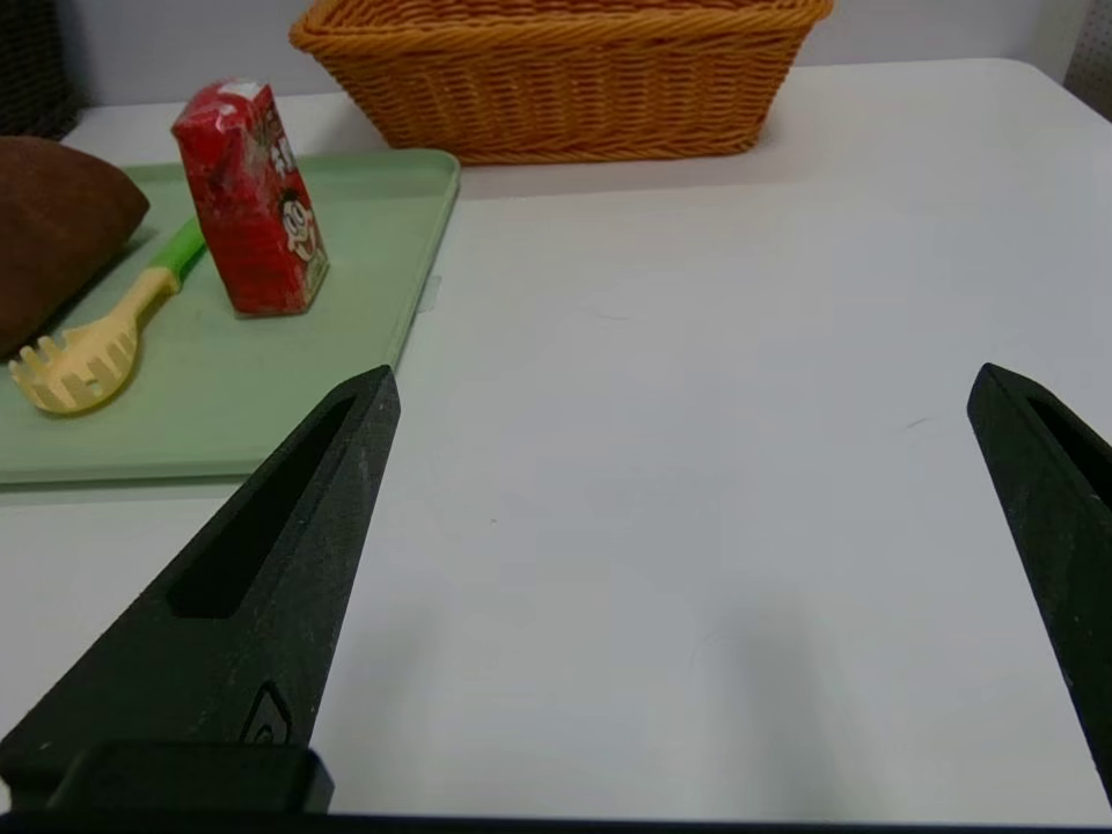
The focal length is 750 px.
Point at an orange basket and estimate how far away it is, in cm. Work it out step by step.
Position in the image: (575, 86)
Edge pixels: (338, 82), (782, 82)
Apparent span = 782 - 338 = 444 px
Actual span ≈ 24.6 cm
Distance from the camera = focal length × actual span / apparent span = 750 × 24.6 / 444 = 41.6 cm
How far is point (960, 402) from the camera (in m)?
0.280
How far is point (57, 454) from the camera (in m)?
0.282
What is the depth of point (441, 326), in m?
0.333
